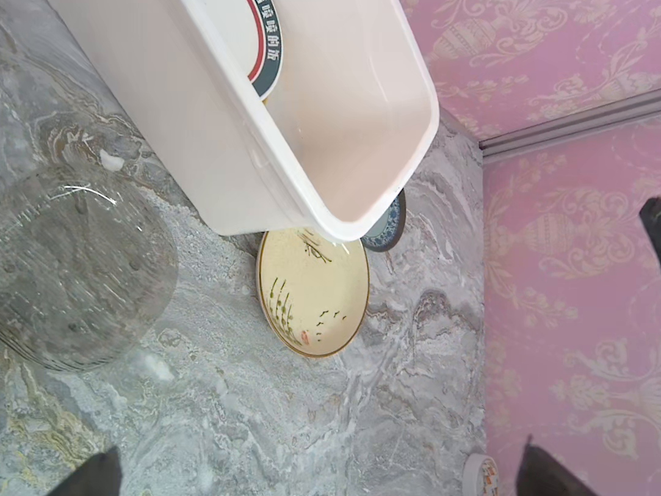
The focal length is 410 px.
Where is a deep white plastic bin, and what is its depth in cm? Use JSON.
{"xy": [362, 103], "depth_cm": 46.8}
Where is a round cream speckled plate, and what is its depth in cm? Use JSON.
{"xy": [313, 274], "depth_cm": 52.0}
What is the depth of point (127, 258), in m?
0.37
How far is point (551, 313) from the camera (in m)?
0.80
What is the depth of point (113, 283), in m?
0.36
